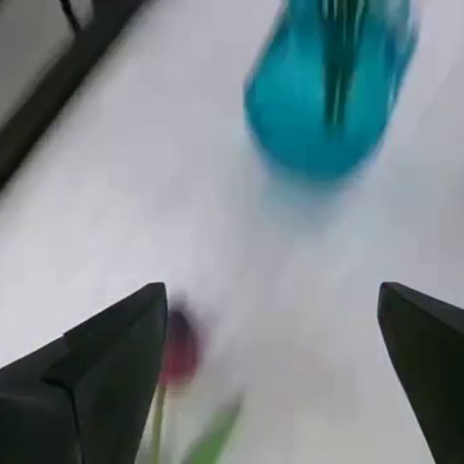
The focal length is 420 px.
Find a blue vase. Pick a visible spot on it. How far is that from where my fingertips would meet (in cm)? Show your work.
Where the fingertips would meet: at (274, 309), depth: about 11.0 cm
Blue vase: at (325, 81), depth: about 17.4 cm
Forward = object depth - fingertip depth = 17.4 - 11.0 = 6.4 cm
Right of the fingertips: about 2.8 cm
Down from the fingertips: about -8.4 cm
Total distance = sqrt(forward^2 + right^2 + down^2) = sqrt(6.4^2 + 2.8^2 + (-8.4)^2) = 10.9 cm
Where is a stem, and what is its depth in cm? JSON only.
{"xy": [159, 429], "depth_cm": 23.7}
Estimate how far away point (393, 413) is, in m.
0.232
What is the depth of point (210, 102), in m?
0.294
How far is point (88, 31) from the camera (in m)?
0.299
